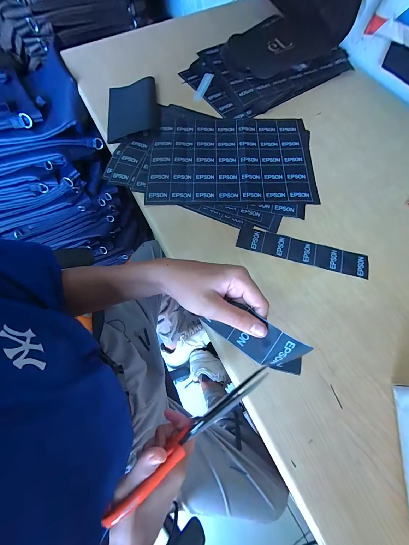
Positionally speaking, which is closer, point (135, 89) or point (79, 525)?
point (79, 525)

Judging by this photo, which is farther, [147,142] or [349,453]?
[147,142]

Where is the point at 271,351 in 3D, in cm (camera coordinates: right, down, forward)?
(6.4, 7.6, 22.6)

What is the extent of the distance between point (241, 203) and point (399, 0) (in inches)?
15.25

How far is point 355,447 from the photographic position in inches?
10.40

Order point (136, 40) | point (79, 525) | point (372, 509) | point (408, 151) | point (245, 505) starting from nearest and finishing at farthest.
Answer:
point (79, 525), point (372, 509), point (408, 151), point (245, 505), point (136, 40)

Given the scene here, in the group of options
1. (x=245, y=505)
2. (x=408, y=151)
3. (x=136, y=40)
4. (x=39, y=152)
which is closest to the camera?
(x=408, y=151)

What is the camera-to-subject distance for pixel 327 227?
0.37 m

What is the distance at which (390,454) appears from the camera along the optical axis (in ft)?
0.86

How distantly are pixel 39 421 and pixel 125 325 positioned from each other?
1.167ft

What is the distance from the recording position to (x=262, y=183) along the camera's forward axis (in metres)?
0.41

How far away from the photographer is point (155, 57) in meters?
0.66

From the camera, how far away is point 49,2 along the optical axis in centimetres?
63.1

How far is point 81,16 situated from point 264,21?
54.0 cm

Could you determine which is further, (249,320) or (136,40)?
(136,40)

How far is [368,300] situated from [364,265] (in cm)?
5.5

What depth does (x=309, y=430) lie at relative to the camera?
0.27 m

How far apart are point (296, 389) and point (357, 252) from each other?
0.733 feet

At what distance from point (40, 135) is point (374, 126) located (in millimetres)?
709

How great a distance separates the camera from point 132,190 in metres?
0.41

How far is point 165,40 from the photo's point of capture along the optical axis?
1.989ft

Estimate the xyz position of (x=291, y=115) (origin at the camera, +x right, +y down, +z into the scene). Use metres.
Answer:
(0.173, -0.315, 0.467)

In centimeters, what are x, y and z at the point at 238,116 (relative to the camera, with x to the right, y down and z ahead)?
(6.9, -31.5, 47.0)
